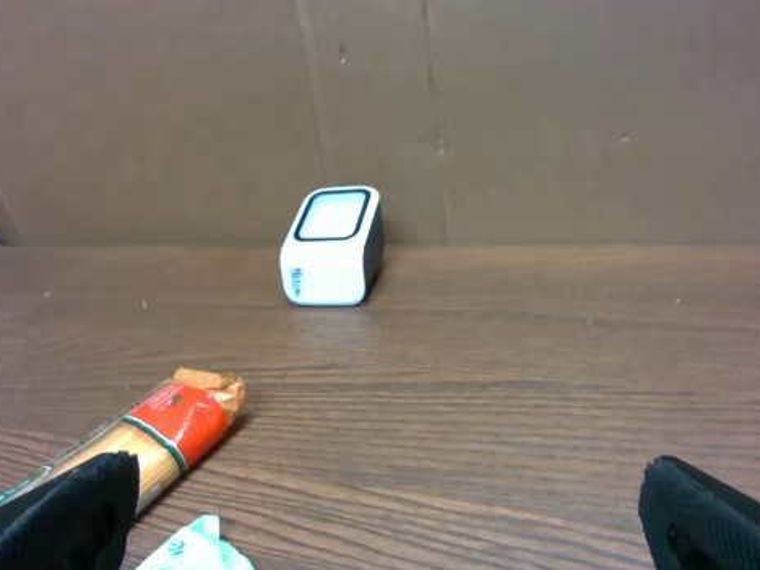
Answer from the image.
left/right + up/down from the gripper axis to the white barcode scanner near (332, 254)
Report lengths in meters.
left by 0.057 meters and down by 0.112 meters

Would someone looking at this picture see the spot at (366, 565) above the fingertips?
no

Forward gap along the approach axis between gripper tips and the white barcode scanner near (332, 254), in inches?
16.3 inches

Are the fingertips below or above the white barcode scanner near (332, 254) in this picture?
below

